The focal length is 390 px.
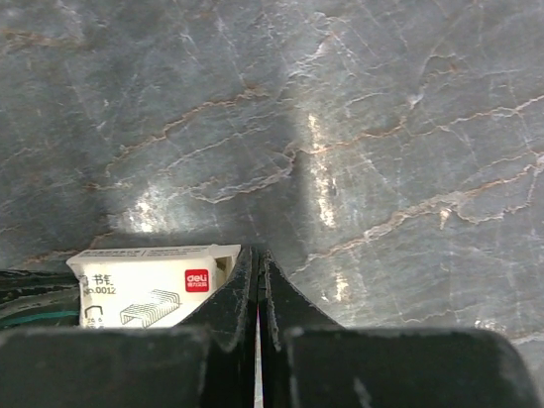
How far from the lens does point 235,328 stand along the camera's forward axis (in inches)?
3.03

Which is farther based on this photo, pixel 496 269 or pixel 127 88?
pixel 496 269

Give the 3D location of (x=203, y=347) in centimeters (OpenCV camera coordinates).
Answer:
(-0.6, 1.3, 3.4)

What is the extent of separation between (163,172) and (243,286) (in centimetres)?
6.1

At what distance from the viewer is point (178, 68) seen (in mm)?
134

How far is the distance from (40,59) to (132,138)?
0.04m

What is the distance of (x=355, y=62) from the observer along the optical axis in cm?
13.6

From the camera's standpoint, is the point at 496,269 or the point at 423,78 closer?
the point at 423,78

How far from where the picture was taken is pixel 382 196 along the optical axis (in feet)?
0.49

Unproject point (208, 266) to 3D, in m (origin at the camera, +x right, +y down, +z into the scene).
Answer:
(-0.022, 0.022, 0.136)

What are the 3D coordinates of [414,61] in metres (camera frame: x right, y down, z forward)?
(0.050, -0.049, 0.137)

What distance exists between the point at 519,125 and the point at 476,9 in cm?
4.4

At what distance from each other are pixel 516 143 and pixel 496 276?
54mm

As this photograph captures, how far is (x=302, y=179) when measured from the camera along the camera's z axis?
146 millimetres

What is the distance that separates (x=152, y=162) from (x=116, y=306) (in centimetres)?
5.4

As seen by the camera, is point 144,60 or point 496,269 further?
point 496,269

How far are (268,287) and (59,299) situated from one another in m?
0.07

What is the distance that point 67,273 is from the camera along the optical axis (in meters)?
0.14

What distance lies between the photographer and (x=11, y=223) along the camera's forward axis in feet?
0.48

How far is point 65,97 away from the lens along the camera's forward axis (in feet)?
0.44

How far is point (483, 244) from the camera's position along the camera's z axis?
155 mm
